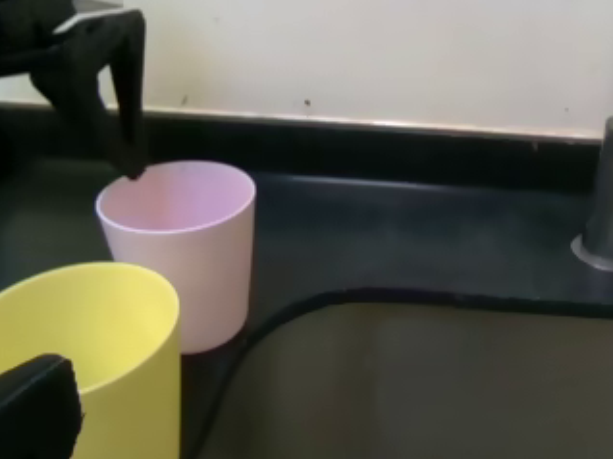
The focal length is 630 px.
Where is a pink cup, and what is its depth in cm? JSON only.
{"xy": [178, 213], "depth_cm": 34.0}
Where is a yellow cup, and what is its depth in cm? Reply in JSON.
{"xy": [91, 313], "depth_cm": 26.1}
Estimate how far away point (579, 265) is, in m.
0.42
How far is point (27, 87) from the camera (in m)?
0.51
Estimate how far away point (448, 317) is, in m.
0.38
